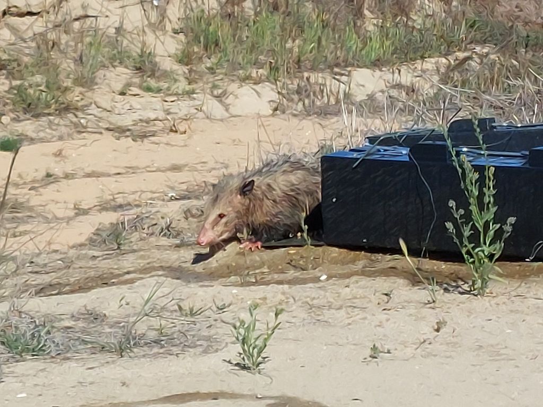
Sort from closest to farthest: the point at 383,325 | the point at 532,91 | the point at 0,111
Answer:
the point at 383,325, the point at 532,91, the point at 0,111

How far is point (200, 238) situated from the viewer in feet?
19.7

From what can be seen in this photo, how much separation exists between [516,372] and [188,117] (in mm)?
6853

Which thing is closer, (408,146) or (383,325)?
(383,325)

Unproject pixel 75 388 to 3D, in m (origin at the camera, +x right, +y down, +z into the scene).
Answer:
(-0.79, 0.75, 4.03)

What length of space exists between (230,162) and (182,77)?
9.46 ft

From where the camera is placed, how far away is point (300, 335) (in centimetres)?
454

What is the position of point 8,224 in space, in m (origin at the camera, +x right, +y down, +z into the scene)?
(-1.86, 0.15, 7.06)

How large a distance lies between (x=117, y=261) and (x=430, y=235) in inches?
74.8

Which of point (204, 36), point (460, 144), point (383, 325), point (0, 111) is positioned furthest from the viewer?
point (204, 36)

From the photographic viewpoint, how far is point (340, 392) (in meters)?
3.90

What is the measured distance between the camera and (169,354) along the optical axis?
4348 millimetres

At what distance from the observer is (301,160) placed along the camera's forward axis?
685cm

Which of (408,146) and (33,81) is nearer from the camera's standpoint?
(408,146)

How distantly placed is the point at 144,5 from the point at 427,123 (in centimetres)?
554

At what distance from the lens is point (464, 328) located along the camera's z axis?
451 cm

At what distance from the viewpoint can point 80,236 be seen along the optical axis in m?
6.75

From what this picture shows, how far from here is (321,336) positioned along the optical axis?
4516mm

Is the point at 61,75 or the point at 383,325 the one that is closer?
the point at 383,325

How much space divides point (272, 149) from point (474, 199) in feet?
13.9

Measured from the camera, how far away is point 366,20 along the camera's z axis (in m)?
13.5

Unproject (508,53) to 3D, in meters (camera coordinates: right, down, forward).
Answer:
(2.84, -1.80, 11.95)

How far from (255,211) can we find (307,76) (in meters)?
5.25
